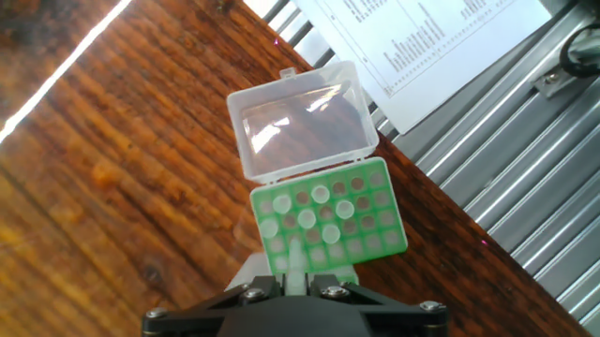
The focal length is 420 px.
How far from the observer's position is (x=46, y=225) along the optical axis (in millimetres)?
527

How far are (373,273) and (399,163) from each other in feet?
0.46

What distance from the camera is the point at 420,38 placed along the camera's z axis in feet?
1.61

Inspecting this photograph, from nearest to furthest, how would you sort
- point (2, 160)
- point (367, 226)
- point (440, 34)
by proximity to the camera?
point (367, 226)
point (440, 34)
point (2, 160)

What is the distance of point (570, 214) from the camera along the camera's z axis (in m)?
0.51

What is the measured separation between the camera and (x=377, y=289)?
51.9cm

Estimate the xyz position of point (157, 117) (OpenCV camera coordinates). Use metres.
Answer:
(-0.174, -0.056, 0.510)

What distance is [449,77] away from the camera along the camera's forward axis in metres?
0.49

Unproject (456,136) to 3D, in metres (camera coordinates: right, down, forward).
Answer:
(0.181, -0.033, 0.503)

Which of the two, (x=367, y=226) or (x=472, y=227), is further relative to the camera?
(x=472, y=227)

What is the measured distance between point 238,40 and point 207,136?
0.12 m

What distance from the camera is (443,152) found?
0.51 meters

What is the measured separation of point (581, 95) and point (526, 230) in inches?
6.70

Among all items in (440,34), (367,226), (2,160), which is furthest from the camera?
(2,160)

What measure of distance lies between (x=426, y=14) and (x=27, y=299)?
23.60 inches

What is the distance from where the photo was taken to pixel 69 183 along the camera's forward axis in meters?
0.52

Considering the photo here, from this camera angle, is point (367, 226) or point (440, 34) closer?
point (367, 226)

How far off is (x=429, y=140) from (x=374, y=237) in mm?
181

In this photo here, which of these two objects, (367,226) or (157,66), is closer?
(367,226)

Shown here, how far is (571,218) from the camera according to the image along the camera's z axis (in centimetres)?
50.8

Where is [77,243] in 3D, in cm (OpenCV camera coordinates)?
(-27.9, 9.9, 52.8)

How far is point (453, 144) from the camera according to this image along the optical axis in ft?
1.65

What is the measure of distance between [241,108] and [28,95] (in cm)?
28.7
